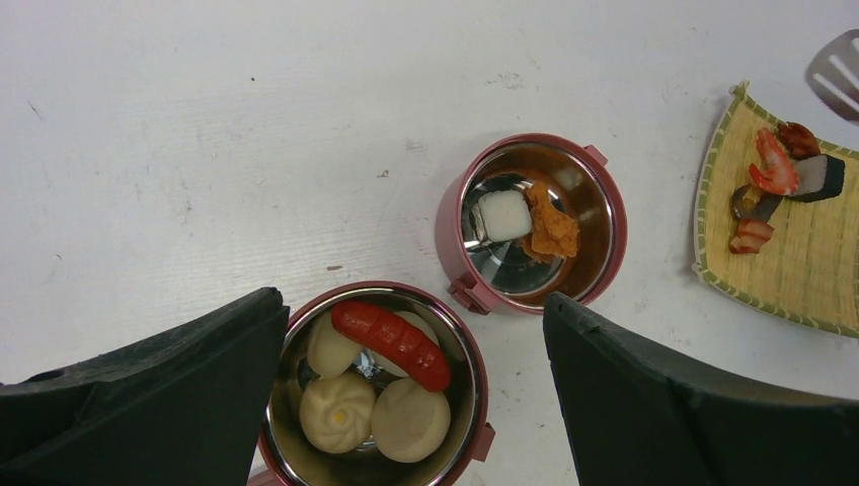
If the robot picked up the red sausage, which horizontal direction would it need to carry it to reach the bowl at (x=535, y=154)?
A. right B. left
A
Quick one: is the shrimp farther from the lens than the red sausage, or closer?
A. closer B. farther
B
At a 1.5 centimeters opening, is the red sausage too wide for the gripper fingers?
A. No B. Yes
B
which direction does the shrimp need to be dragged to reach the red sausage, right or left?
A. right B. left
B
